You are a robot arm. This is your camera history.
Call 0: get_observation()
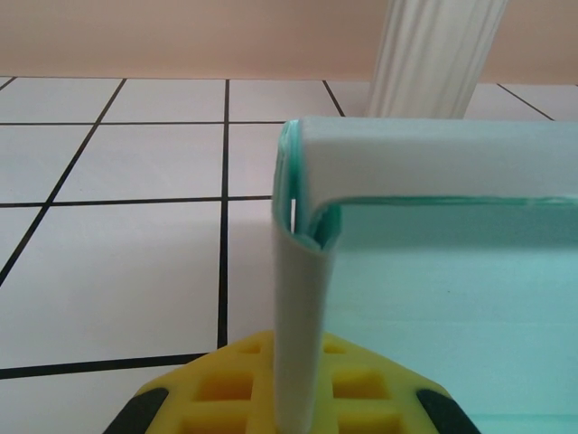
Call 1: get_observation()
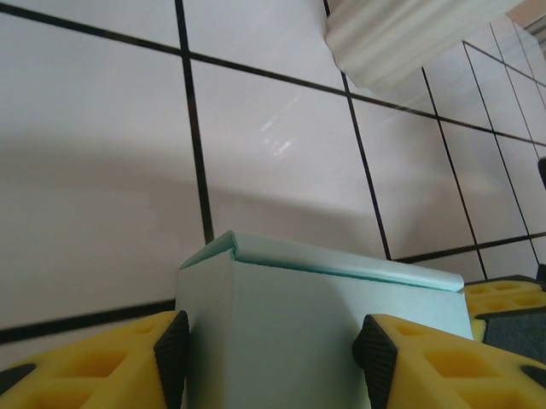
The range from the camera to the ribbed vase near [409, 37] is 17.0 cm.
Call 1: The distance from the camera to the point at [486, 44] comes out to 37.2 cm.
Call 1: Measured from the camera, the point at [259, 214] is 14.0 cm away.
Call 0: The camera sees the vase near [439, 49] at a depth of 17.6 cm.
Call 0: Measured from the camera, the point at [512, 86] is 39.4 cm away.
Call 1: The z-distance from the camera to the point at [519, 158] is 33.1 cm.
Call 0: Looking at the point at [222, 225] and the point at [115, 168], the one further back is the point at [115, 168].
